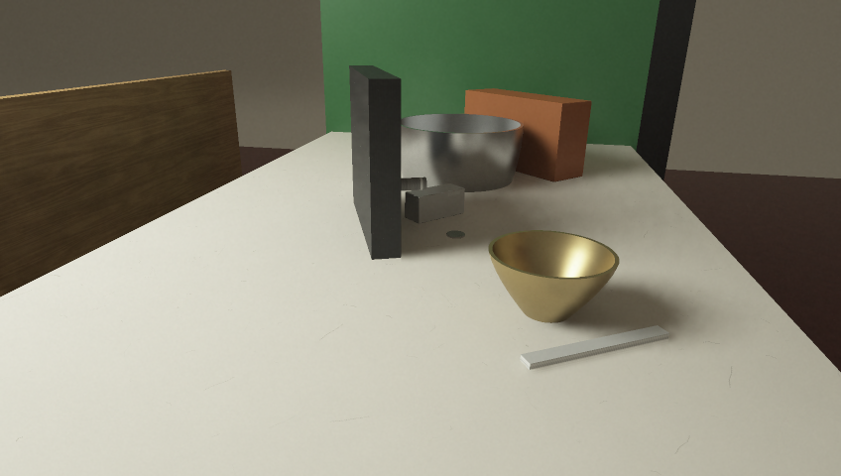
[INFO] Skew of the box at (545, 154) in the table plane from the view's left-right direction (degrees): 54
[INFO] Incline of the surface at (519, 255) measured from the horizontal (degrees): 61
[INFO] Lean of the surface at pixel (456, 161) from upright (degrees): 6
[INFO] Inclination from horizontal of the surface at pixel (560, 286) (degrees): 70
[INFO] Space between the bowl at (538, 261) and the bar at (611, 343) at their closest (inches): 1.0
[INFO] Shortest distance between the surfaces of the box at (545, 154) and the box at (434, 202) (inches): 8.5
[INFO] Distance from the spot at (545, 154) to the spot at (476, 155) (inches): 5.7
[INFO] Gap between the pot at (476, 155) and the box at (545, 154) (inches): 0.4
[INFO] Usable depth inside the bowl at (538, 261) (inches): 1.8
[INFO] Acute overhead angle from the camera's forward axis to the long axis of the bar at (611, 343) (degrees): 69
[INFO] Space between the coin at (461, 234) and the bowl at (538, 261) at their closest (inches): 5.3
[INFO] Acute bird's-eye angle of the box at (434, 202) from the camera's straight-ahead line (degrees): 53
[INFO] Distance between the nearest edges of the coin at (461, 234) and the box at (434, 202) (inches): 1.7
